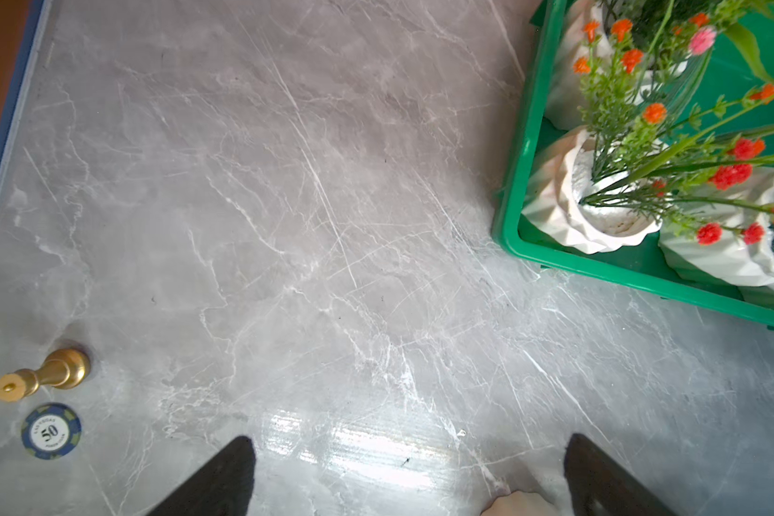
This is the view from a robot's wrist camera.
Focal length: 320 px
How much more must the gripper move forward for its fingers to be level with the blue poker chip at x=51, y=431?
0.105 meters
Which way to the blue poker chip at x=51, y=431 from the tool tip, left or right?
left
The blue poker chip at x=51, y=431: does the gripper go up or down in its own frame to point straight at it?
down
